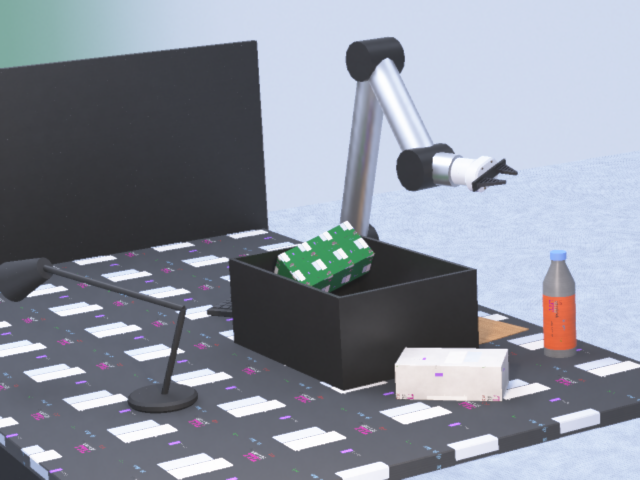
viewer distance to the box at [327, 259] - 326 cm
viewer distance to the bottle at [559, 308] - 311 cm
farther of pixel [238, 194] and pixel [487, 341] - Pixel [238, 194]
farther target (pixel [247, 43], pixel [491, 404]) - Pixel [247, 43]
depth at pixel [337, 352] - 301 cm
